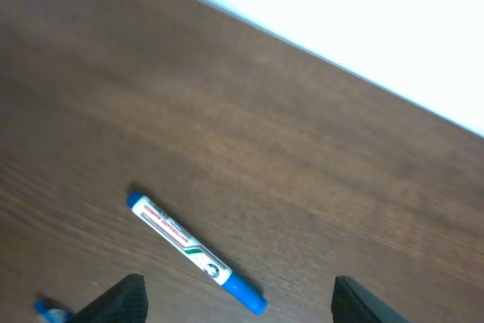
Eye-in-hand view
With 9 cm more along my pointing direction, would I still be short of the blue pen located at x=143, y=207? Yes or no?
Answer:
Yes.
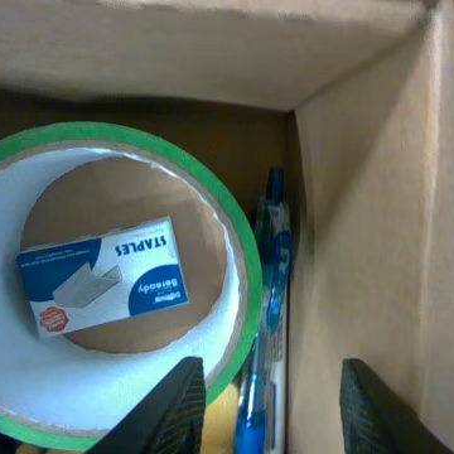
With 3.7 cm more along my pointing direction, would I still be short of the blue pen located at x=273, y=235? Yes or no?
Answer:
Yes.
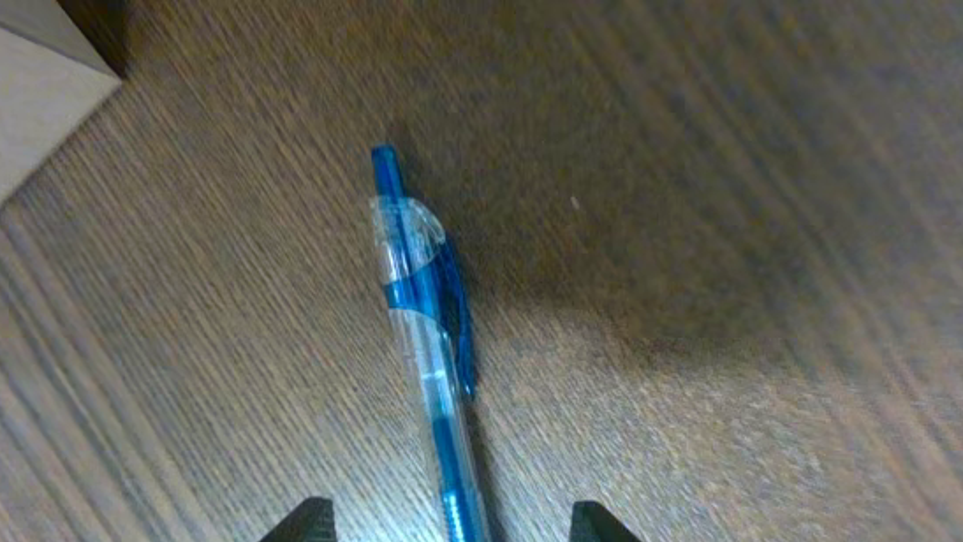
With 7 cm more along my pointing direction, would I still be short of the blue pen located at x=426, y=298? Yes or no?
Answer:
No.
